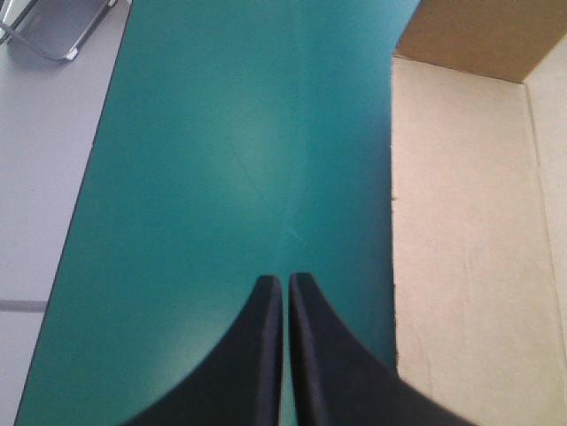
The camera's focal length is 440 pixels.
Ignoring sideways offset, the teal-green cover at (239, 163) is ahead of the fingertips along the gripper's pointing direction by 9.2 inches.
The horizontal offset in the image from the tool tip to the teal-green cover is 1.2 inches to the left.
